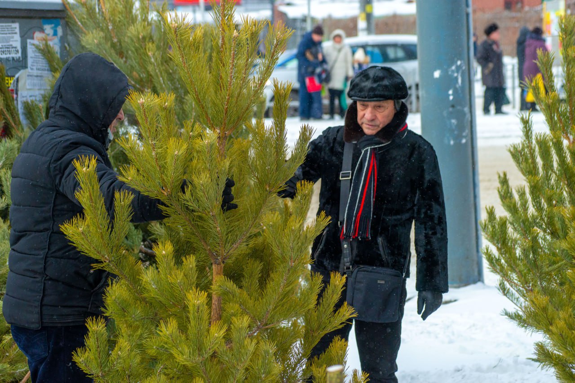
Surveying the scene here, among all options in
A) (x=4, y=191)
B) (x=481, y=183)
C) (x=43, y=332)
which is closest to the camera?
(x=43, y=332)

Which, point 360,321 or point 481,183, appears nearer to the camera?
point 360,321

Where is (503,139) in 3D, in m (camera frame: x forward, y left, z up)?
(22.81, -3.96, 0.95)

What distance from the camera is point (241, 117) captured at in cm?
370

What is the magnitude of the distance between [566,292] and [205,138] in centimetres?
218

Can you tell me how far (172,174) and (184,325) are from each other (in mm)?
512

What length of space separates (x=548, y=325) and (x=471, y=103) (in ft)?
15.7

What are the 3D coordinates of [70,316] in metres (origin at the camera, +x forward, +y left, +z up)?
(4.10, 0.71, -0.41)

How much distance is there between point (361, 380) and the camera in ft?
13.1

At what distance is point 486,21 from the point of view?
5934 centimetres

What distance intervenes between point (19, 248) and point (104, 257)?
65 cm

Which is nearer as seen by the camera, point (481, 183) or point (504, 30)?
point (481, 183)

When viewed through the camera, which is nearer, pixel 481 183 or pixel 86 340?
pixel 86 340

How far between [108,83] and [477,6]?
65.8 m

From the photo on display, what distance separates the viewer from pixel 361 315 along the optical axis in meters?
5.05

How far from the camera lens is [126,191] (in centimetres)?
351

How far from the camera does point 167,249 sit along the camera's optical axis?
136 inches

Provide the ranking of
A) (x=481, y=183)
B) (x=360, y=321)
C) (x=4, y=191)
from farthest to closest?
(x=481, y=183) → (x=4, y=191) → (x=360, y=321)

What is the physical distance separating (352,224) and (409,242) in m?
0.37

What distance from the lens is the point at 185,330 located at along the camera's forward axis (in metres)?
3.67

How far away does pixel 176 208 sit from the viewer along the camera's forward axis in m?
3.59

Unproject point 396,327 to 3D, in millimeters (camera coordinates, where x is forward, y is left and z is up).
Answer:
(5246, -461, -575)

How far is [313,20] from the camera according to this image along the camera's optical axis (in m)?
52.5
